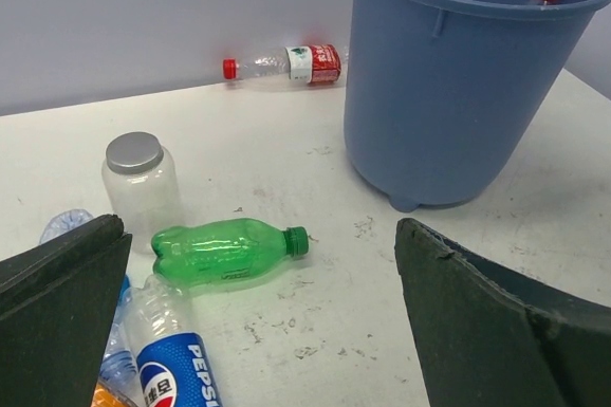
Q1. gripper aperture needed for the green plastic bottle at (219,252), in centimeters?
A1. 5.8 centimeters

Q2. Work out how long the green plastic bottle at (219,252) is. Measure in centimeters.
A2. 15.3 centimeters

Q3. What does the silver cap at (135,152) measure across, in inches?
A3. 2.1 inches

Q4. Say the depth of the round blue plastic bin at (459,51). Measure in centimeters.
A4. 39.0 centimeters

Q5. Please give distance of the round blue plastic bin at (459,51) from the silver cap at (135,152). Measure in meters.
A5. 0.307 meters

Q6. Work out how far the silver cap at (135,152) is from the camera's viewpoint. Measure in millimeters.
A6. 439 millimeters

